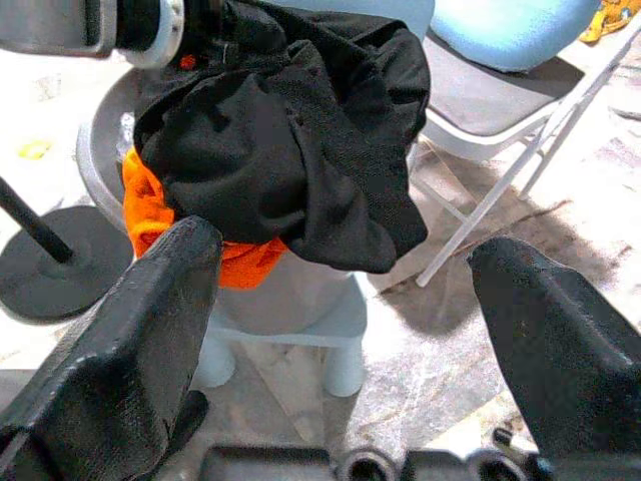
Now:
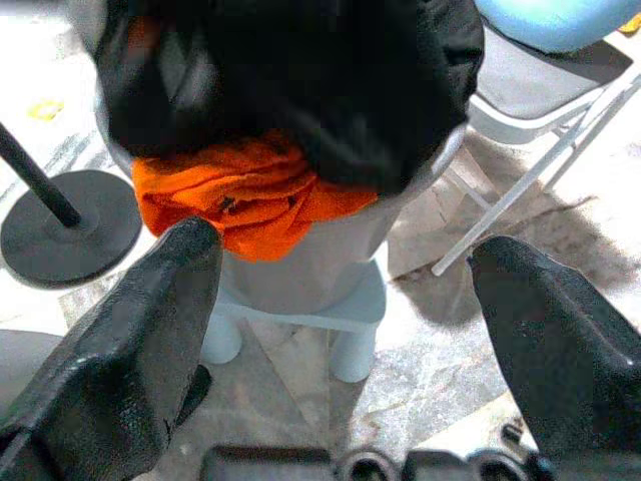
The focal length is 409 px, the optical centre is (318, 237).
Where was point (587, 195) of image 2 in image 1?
[562, 200]
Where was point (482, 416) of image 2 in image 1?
[472, 422]
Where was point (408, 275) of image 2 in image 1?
[393, 287]
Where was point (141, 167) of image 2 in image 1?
moved
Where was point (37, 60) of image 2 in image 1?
[24, 102]
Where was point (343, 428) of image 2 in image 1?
[338, 442]
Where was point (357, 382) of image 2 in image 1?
[349, 396]
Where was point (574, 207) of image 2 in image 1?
[550, 212]
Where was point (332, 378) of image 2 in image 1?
[324, 394]
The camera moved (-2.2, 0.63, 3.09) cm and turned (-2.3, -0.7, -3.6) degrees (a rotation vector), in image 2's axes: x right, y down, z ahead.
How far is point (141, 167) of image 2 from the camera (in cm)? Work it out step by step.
In image 1: it moved, so can't triangulate
Depth ≈ 23.8 cm
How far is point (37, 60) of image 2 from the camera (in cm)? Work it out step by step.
In image 1: (24, 102)
Lens distortion: small
With the camera's turn undone = (24, 102) rotated by (2.3, 0.7, 3.6) degrees = (37, 67)
Disparity in y = 67 - 60 = 7 px, too small to triangulate
Depth ≈ 117.6 cm
